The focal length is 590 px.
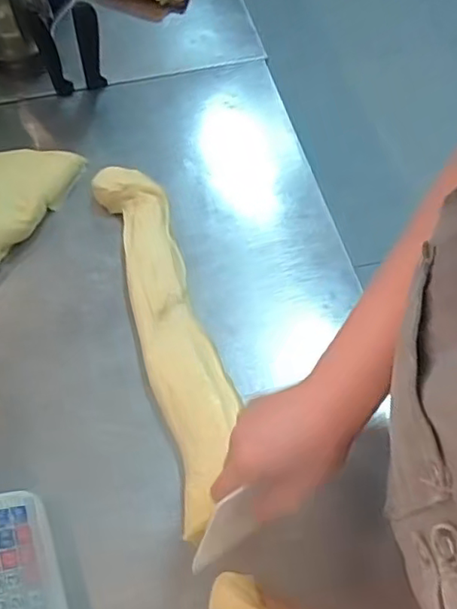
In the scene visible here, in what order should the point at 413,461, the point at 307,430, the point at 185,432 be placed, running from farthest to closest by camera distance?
the point at 185,432
the point at 307,430
the point at 413,461

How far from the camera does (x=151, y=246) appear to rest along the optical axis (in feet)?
2.217

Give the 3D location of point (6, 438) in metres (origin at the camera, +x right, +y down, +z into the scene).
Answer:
(-0.229, 0.138, 0.578)

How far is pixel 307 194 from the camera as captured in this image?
2.485ft

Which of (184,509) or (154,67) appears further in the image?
(154,67)

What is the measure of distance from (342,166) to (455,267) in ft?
5.999

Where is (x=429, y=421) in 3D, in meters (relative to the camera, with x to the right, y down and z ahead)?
(0.088, 0.052, 0.265)

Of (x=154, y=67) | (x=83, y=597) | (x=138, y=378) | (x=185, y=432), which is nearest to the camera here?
(x=83, y=597)

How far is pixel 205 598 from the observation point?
1.717 feet

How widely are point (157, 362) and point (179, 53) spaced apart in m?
0.489

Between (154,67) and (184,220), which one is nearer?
(184,220)

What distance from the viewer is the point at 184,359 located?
60.0cm

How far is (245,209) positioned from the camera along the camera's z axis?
2.452 feet

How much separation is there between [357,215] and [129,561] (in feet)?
5.537

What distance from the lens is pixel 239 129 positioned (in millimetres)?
815

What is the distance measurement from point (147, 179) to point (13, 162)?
0.164 m

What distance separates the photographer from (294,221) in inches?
29.23

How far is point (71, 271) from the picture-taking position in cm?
67.4

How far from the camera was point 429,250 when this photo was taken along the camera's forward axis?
29.5cm

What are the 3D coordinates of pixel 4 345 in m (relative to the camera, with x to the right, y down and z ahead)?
(-0.246, 0.044, 0.622)

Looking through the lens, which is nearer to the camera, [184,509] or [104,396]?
[184,509]

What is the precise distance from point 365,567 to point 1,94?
2.378 ft

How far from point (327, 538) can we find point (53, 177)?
52.1cm
